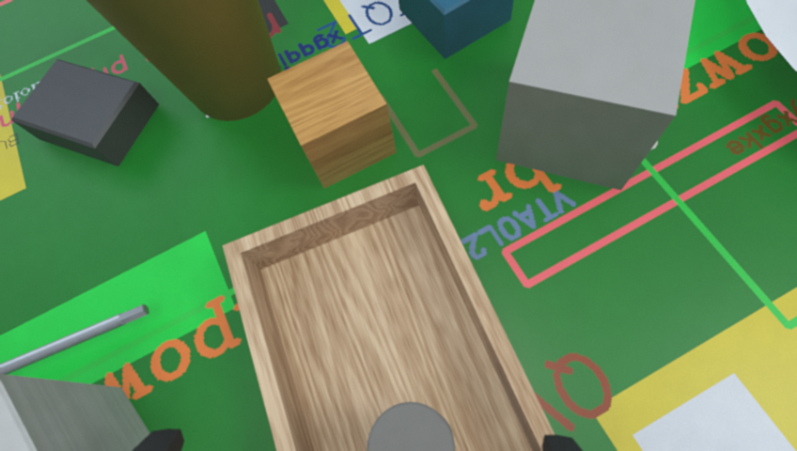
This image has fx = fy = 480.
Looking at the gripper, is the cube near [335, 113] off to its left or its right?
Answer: left
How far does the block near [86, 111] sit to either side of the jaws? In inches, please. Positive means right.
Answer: -5.4
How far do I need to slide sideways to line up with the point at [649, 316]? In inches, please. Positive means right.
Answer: 4.1
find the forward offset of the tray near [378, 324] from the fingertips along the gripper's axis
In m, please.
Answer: 0.068
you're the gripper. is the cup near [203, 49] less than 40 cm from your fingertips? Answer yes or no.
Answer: yes
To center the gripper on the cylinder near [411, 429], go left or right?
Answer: right
